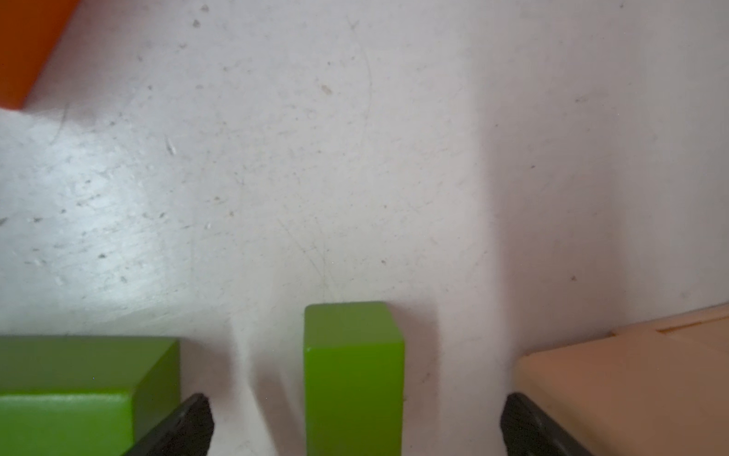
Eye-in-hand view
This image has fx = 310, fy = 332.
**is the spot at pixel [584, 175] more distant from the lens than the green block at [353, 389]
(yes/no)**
yes

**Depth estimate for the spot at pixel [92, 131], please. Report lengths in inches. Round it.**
4 in

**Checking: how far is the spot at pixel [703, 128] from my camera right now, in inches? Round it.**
5 in

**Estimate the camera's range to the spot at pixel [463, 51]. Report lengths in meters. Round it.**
0.11 m

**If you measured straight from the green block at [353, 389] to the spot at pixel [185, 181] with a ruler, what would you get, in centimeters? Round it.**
8 cm

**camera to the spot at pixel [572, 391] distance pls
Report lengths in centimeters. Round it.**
10 cm

